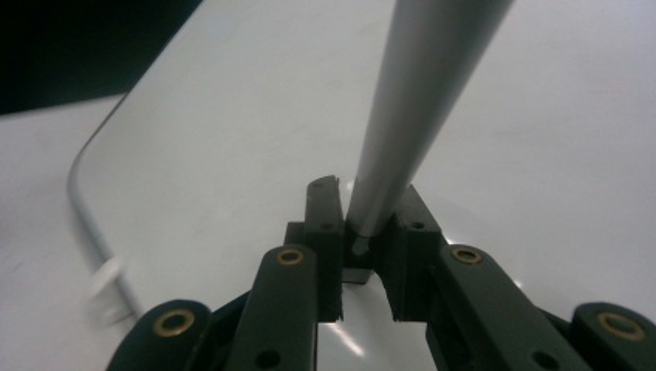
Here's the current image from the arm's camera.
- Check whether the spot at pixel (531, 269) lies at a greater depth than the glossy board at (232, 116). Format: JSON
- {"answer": false}
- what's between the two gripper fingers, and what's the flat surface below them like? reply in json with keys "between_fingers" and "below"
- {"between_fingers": "grey rod", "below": "shiny white surface"}
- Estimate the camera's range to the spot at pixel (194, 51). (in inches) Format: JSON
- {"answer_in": 9.1}
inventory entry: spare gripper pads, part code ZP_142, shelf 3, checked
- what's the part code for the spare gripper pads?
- the part code is ZP_142.
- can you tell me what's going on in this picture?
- a black gripper is around the end of a smooth grey rod, above a shiny white board with a rounded corner.
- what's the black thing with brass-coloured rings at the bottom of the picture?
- a robot gripper
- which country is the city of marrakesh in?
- marrakesh is in morocco.
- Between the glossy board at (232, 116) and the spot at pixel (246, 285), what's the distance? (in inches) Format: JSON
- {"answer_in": 3.7}
